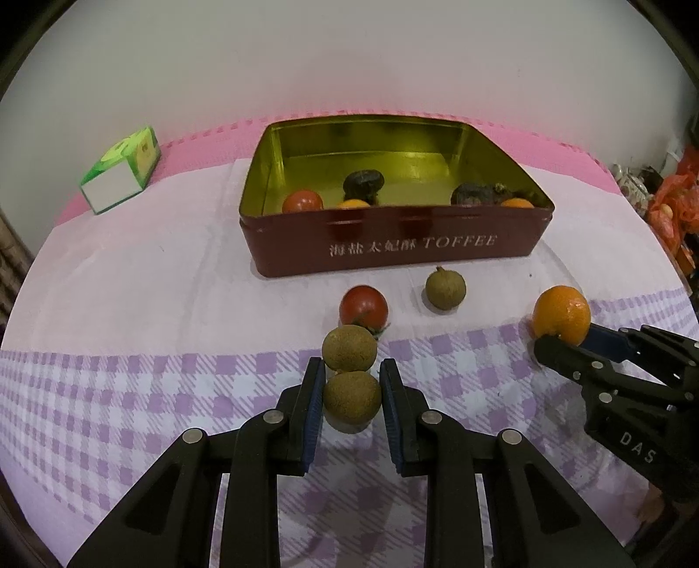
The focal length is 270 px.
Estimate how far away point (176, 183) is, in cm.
26.0
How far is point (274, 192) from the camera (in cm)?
23.7
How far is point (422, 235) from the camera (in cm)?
16.3
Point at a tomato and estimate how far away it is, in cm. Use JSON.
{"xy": [362, 306], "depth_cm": 13.8}
